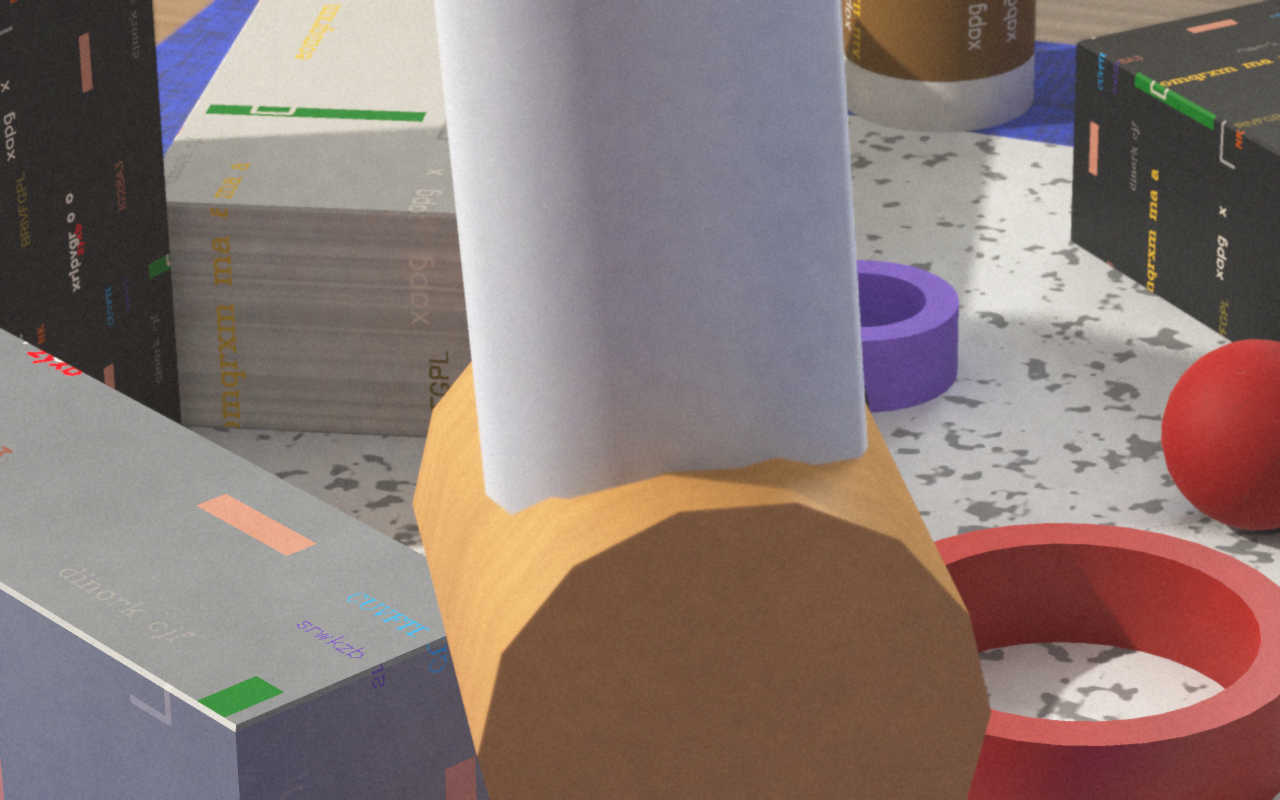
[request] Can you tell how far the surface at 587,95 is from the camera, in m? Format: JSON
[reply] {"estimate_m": 0.510}
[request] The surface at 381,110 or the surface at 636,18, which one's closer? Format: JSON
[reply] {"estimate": "surface at 636,18"}
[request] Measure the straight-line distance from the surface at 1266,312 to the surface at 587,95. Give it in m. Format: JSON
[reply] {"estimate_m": 0.560}
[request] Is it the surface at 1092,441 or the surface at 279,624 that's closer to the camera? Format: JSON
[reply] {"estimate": "surface at 279,624"}
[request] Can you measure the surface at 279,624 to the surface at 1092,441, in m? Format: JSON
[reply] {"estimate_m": 0.298}
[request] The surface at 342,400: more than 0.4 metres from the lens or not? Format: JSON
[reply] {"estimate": true}
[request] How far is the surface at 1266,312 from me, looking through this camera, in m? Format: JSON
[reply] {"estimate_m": 1.047}
